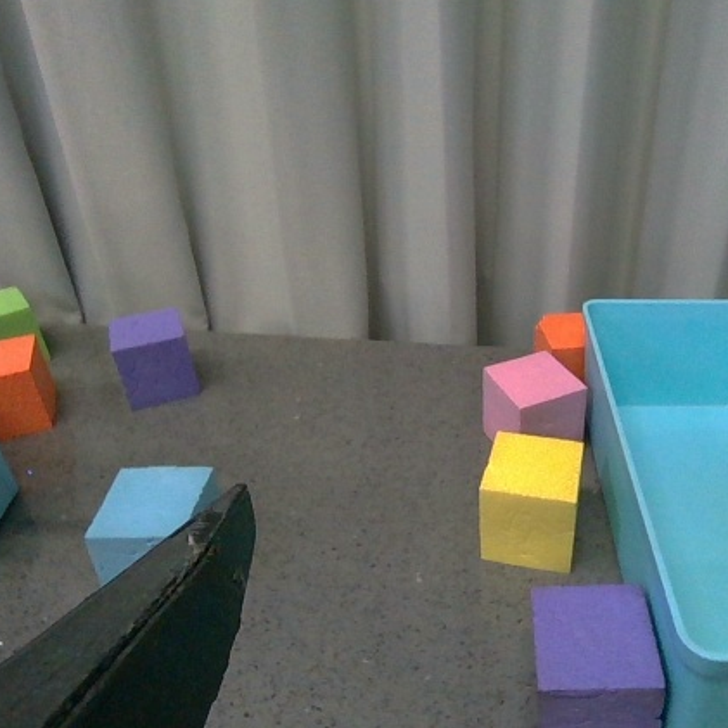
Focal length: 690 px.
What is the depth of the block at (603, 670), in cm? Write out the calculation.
True span: about 5.8 cm
Endpoints: (536, 672), (661, 669)
Apparent span = sqrt((661 - 536)^2 + (672 - 669)^2) = 125 px
Distance from the camera = focal length * true span / apparent span = 690 * 5.8 / 125 = 32.0 cm
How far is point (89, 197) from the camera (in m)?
0.631
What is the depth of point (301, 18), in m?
0.562
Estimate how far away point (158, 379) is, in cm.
60.1
